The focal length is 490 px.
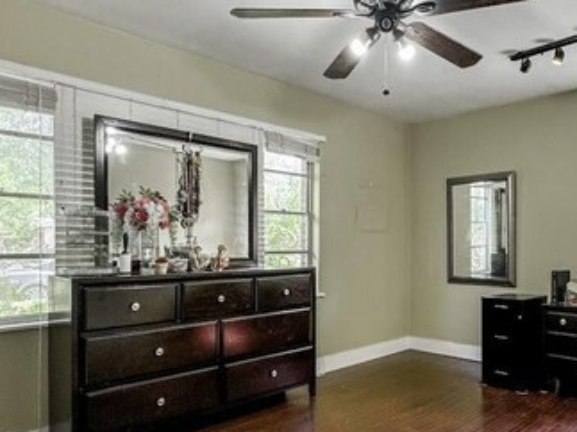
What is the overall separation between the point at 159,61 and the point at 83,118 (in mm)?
686

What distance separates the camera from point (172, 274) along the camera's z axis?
321cm

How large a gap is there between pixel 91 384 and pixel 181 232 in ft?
4.10

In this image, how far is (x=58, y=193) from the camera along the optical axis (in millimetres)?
3394

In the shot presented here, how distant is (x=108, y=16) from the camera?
11.4 feet

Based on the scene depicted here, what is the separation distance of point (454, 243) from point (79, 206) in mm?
3450

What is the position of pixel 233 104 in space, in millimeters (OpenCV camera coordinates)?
(-377, -871, 4151)

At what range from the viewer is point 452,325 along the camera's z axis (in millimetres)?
4966

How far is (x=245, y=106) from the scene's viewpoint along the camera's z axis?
4214 mm

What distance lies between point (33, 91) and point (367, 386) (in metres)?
3.10

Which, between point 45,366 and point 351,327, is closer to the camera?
point 45,366

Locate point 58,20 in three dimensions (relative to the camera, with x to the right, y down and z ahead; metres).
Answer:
(-1.32, -1.17, 3.46)

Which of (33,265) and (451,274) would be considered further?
(451,274)

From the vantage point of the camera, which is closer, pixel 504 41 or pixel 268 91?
pixel 504 41

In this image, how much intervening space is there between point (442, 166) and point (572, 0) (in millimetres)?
2680

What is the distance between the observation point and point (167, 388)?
3.13 metres

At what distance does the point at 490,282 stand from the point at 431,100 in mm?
1922

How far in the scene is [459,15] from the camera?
2915mm

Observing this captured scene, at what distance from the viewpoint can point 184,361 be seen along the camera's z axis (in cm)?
321

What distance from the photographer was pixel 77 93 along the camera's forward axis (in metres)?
3.51

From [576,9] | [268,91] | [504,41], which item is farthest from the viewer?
[268,91]

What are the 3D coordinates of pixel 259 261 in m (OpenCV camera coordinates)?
(-0.19, 0.39, 4.19)

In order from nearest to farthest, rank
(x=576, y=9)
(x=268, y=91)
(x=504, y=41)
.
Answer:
(x=576, y=9) < (x=504, y=41) < (x=268, y=91)
